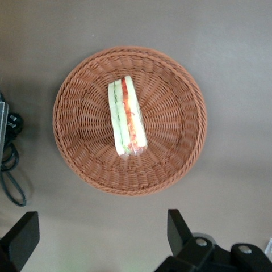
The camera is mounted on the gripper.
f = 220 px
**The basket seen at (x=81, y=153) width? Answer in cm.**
It's about 29.3 centimetres across.

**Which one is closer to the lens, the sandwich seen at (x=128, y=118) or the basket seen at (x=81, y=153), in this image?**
the sandwich

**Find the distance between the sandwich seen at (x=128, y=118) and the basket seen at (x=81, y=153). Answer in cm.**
15.8 centimetres or so.

